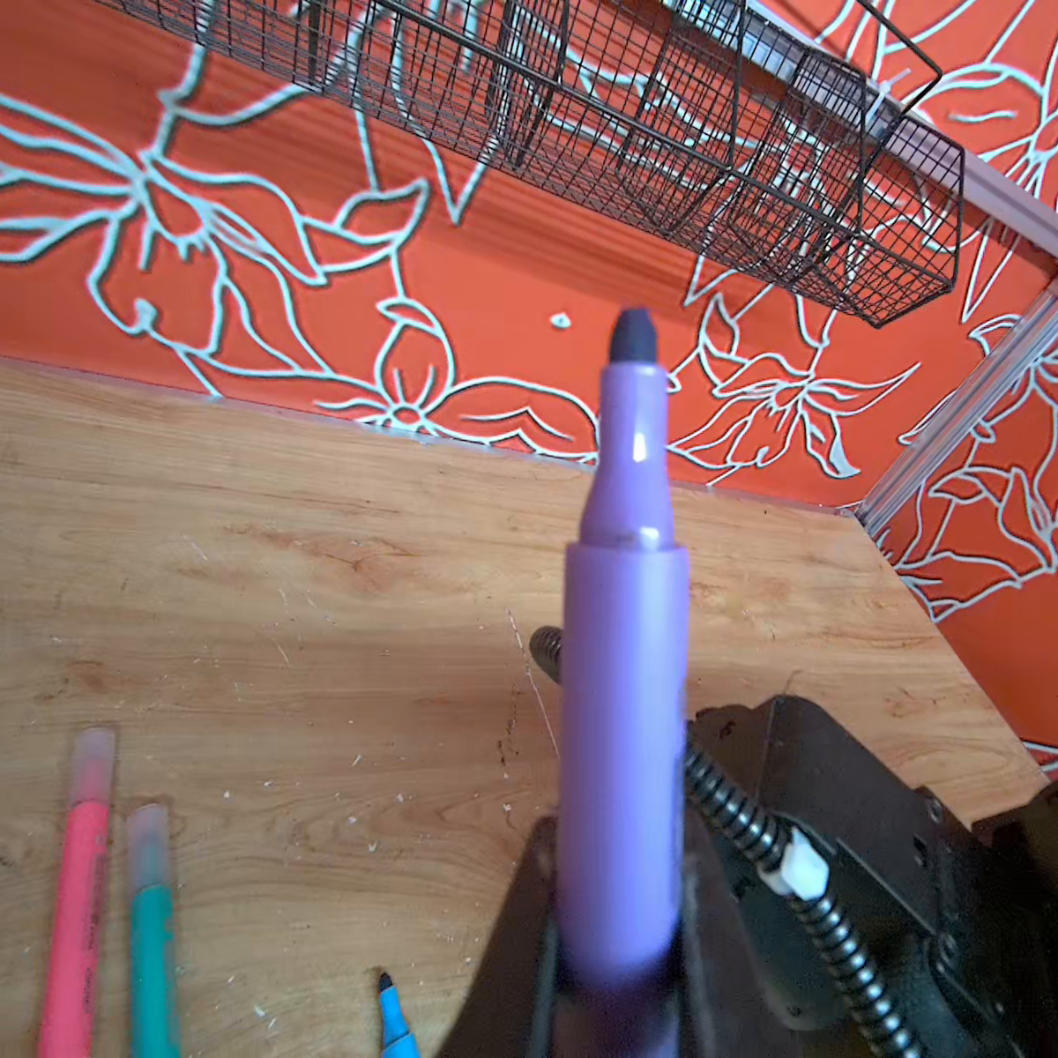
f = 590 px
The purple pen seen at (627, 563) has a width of 14 mm.
